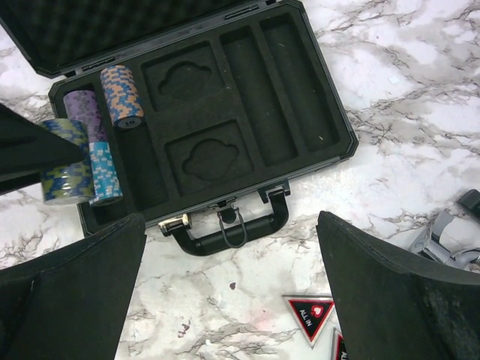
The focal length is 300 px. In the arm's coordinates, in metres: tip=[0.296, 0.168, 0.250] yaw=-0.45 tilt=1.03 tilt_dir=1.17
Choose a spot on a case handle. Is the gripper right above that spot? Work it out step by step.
Case handle: at (235, 236)
Where the gripper would land: (254, 225)
Gap right in the image ≈ -0.022 m
Gap up in the image ≈ -0.014 m
Image right, in the arm's axes = (cos(yaw), sin(yaw)) = (cos(-0.45), sin(-0.45)) = (0.900, -0.435)
Image up, in the arm's axes = (-sin(yaw), cos(yaw)) = (0.435, 0.900)
Move = gap right × image right + gap up × image up = -0.022 × (0.900, -0.435) + (-0.014) × (0.435, 0.900) = (-0.026, -0.003) m
New position = tip + move = (0.296, 0.168) + (-0.026, -0.003) = (0.270, 0.165) m
Distance to move = √((-0.026)² + (-0.003)²) = 0.026 m
Lined up (within 0.02 m)? 0.026 ≥ 0.02, so no
